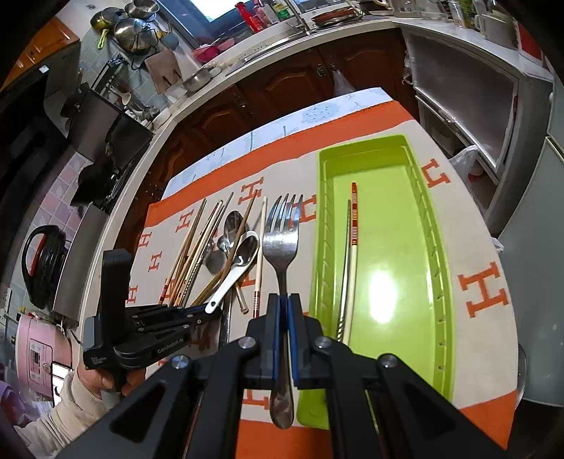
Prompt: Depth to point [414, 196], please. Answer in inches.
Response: 9 inches.

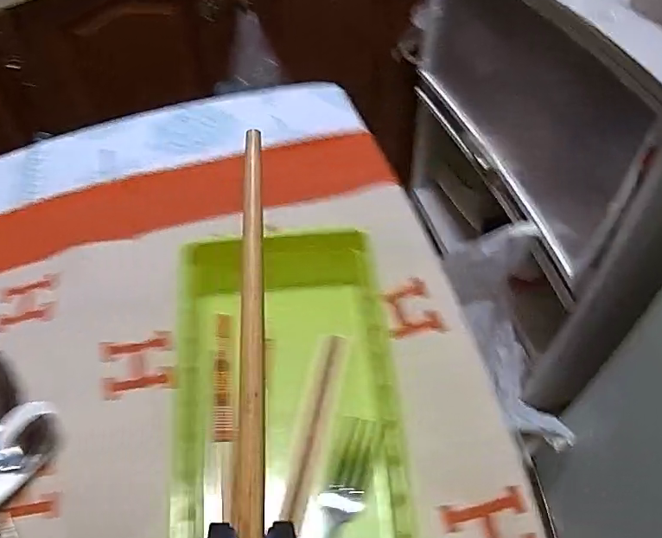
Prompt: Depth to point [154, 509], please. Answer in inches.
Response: 10 inches.

